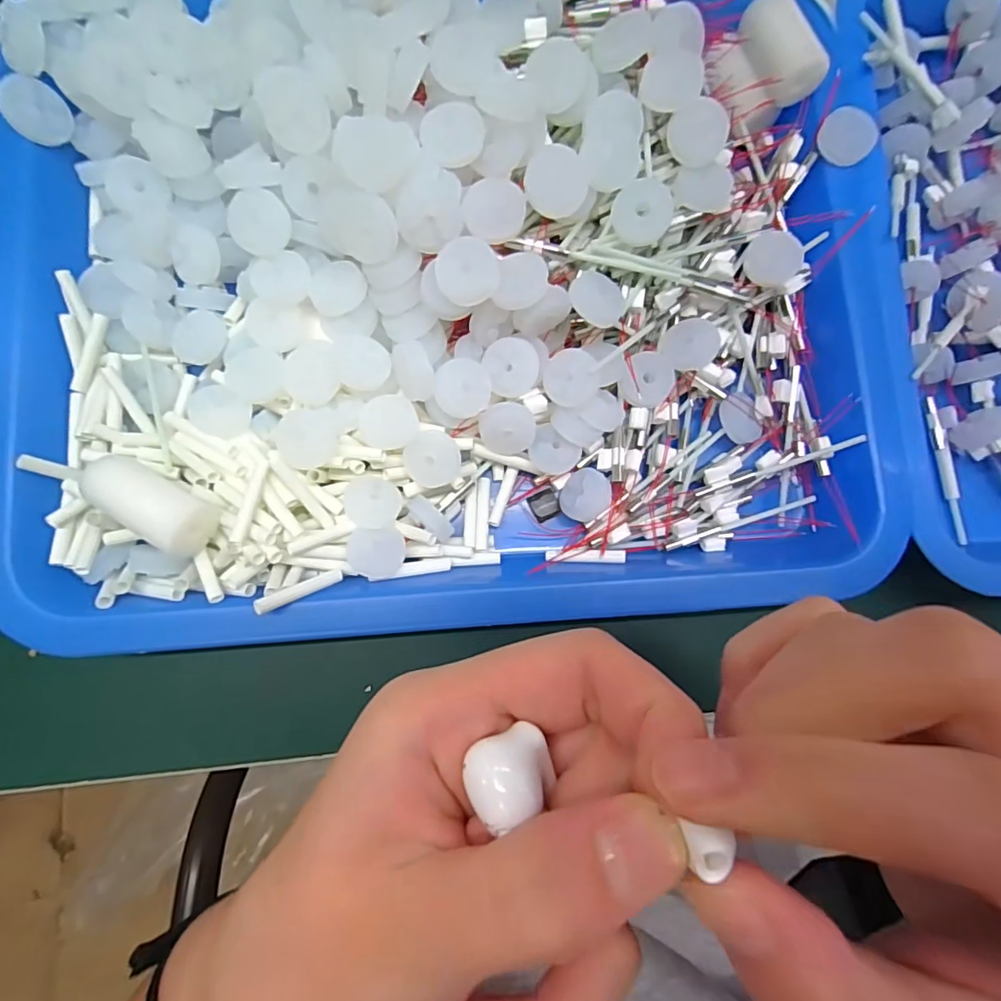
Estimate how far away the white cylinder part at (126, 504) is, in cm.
17.8
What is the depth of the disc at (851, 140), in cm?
21.1
